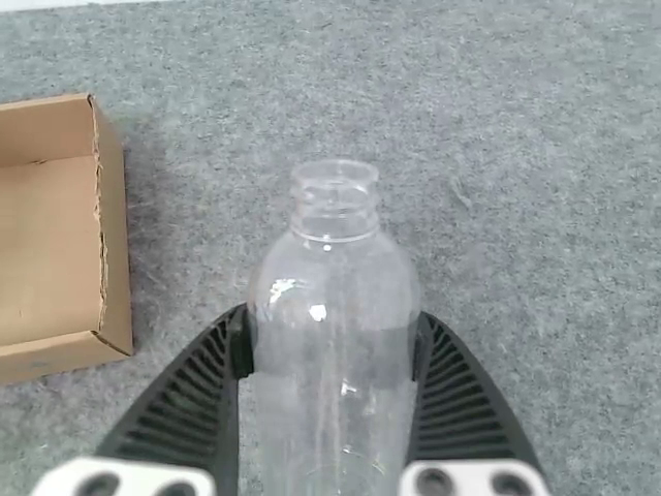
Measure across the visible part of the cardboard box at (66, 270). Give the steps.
Actual size ≈ 16.1 cm
Edge pixels: (66, 96), (66, 370)
Size in pixels = 370 - 96 = 274 px
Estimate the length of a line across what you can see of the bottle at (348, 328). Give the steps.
Actual size ≈ 4.5 cm
Edge pixels: (252, 328), (415, 328)
Size in pixels = 415 - 252 = 163 px
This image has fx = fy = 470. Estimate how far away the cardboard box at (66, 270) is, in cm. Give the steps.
Depth = focal length × actual size / size in pixels = 470 × 16.1 / 274 = 27.6 cm
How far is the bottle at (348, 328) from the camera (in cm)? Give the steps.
Depth = focal length × actual size / size in pixels = 470 × 4.5 / 163 = 13.0 cm
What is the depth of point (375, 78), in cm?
35.6
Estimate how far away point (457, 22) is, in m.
0.38
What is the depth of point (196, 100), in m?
0.35
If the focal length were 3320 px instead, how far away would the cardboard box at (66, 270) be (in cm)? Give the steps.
Depth = focal length × actual size / size in pixels = 3320 × 16.1 / 274 = 195.1 cm
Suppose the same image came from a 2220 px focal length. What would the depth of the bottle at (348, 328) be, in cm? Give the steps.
Depth = focal length × actual size / size in pixels = 2220 × 4.5 / 163 = 61.3 cm
